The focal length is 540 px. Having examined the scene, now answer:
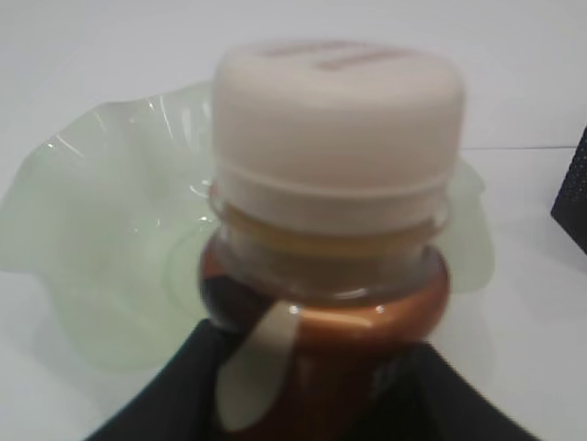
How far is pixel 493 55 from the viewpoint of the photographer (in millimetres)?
552

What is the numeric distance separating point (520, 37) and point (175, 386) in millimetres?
620

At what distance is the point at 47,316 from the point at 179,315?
6.1 cm

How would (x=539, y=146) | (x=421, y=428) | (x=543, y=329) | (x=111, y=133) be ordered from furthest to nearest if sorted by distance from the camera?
1. (x=539, y=146)
2. (x=111, y=133)
3. (x=543, y=329)
4. (x=421, y=428)

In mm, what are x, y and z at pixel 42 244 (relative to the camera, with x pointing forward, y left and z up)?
(227, 104, -10)

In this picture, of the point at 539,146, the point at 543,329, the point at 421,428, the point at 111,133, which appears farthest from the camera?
the point at 539,146

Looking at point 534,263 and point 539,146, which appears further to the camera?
point 539,146

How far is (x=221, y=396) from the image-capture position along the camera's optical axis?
0.104 meters

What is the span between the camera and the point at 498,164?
0.383 m

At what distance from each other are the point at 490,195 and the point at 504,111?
0.132m

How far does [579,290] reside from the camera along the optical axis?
0.284 metres

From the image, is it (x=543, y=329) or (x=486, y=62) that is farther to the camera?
(x=486, y=62)

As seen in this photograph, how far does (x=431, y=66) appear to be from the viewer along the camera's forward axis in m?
0.496

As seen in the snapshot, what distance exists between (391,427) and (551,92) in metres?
0.461

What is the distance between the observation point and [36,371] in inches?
9.08

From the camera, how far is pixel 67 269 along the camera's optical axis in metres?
0.228

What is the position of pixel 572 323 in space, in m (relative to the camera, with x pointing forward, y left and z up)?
(0.265, -0.136, -0.050)

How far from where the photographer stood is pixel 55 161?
0.267 metres

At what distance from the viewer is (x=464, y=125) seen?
0.428 m

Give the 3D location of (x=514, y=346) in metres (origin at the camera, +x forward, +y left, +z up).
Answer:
(0.252, -0.103, -0.059)

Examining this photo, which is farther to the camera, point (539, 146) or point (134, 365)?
point (539, 146)

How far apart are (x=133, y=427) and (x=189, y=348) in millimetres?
26
